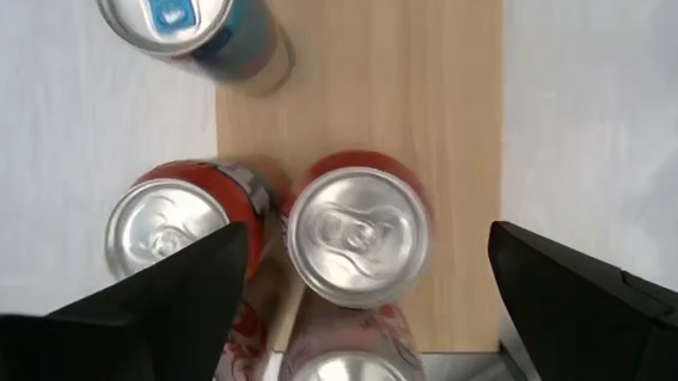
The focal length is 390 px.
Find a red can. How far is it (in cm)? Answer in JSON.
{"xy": [356, 213], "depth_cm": 14.6}
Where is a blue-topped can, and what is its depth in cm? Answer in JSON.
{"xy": [181, 4], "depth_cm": 13.2}
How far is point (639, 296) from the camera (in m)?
0.064
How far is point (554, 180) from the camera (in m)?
0.301
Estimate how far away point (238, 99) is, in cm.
26.3
